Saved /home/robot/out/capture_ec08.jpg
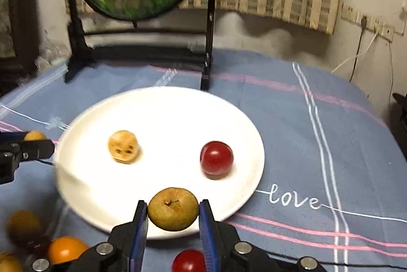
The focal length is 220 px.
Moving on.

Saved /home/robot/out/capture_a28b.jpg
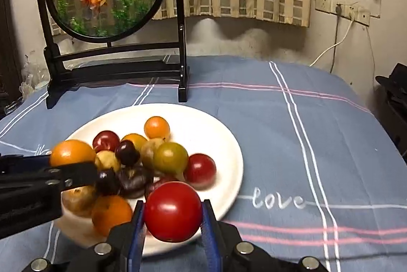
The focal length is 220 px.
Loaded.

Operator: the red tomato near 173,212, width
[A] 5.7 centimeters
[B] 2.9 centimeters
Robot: B
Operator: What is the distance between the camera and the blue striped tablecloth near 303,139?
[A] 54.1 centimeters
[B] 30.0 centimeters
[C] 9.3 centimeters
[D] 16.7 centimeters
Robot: B
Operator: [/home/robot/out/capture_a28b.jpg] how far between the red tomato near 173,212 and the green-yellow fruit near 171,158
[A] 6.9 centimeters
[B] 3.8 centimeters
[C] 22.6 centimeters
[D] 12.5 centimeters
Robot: D
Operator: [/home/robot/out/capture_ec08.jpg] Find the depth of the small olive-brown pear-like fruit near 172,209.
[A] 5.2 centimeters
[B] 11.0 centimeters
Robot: B
